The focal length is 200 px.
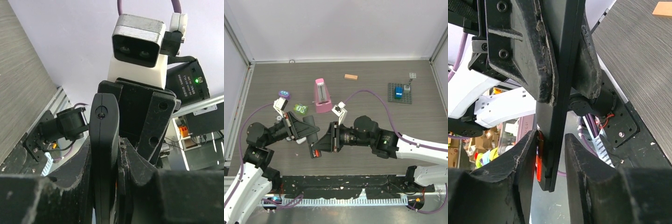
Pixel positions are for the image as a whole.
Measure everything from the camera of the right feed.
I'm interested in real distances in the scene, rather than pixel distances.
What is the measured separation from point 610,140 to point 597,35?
0.302 m

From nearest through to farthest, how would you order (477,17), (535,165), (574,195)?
(574,195) → (535,165) → (477,17)

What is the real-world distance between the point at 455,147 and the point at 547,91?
13.979ft

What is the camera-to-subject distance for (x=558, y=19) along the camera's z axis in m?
0.082

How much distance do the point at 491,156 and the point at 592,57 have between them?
281.4 centimetres

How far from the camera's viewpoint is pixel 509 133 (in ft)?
2.850

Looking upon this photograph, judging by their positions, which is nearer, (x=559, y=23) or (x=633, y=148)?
(x=559, y=23)

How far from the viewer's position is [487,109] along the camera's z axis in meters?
0.423

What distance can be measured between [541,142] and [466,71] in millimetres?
220

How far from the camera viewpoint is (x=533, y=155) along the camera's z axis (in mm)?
120

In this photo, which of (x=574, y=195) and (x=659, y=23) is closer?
(x=574, y=195)

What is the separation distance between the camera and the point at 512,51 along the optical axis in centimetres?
13.4

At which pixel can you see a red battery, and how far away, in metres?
(539, 161), 0.139 metres

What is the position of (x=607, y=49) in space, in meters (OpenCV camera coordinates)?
(0.119, -0.158, 0.516)

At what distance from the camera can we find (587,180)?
0.058 m

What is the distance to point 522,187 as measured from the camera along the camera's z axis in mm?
85

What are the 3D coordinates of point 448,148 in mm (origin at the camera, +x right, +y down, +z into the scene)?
(-2084, 686, 3694)

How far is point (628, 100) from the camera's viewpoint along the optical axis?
42.4cm
